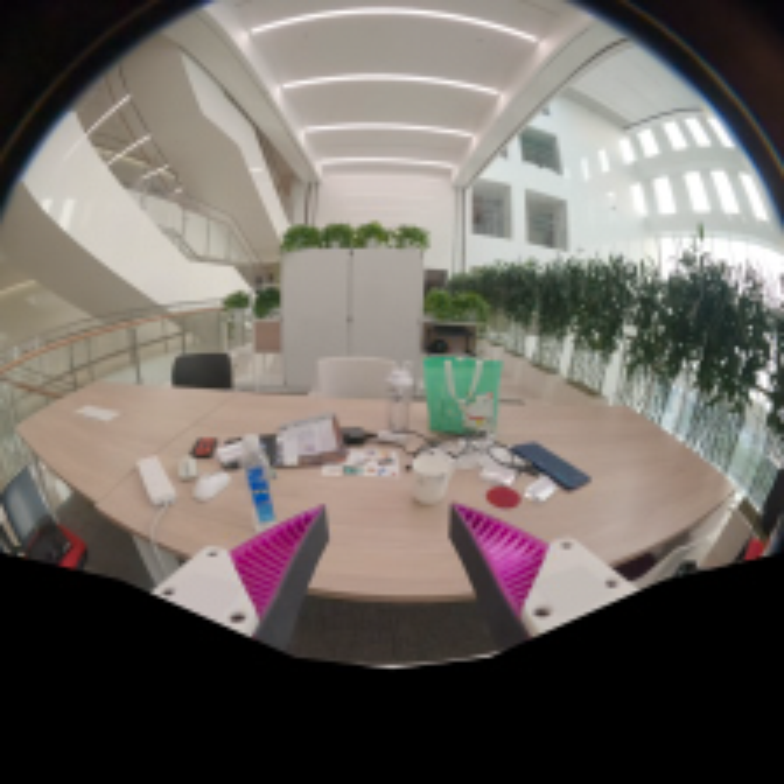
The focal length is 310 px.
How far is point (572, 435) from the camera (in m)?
1.051
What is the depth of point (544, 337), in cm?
373.7
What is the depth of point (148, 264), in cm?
249.9
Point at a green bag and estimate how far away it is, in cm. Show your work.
Position in the image: (460, 393)
Endpoints: (428, 395), (498, 395)
Size in the image = 498 - 428 = 70 px
Physical size ≈ 24.3 cm
Distance = focal length * physical size / size in the image = 310 * 24.3 / 70 = 107.6 cm
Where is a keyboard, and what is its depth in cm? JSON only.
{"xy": [561, 470], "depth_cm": 79.1}
